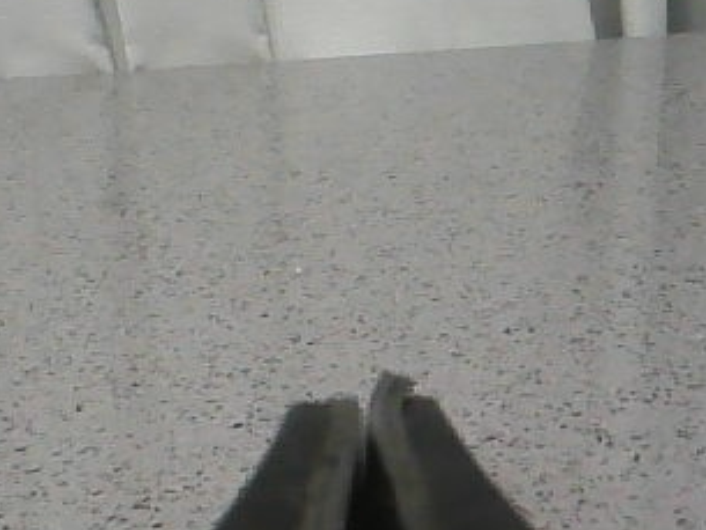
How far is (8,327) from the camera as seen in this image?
0.373m

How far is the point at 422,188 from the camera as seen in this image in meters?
0.463

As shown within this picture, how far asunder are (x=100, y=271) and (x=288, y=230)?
0.072 m

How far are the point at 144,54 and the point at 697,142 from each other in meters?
0.342

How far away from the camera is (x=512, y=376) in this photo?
12.53 inches

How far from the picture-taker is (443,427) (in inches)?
4.14

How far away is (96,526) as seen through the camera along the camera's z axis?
0.887 feet

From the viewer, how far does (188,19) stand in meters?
0.668

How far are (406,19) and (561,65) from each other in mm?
105

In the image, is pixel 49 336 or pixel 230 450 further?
pixel 49 336

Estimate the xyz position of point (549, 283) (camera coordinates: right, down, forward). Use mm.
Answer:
(65, 6, 372)

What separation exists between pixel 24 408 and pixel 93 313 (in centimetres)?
5.9

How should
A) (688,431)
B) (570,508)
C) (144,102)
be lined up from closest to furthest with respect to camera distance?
(570,508)
(688,431)
(144,102)

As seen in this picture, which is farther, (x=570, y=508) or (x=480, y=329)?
(x=480, y=329)

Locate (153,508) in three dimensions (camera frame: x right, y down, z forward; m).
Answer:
(-0.048, 0.058, 0.275)

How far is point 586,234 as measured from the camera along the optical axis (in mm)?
405

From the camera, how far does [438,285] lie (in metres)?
0.377

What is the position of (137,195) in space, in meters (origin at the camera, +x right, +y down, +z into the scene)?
(-0.091, -0.030, 0.481)

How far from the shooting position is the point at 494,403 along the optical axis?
0.306 metres

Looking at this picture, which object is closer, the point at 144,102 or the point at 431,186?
the point at 431,186

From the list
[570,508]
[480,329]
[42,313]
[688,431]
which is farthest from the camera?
[42,313]

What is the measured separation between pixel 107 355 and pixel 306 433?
0.836 feet

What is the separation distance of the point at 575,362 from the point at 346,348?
6.8 centimetres
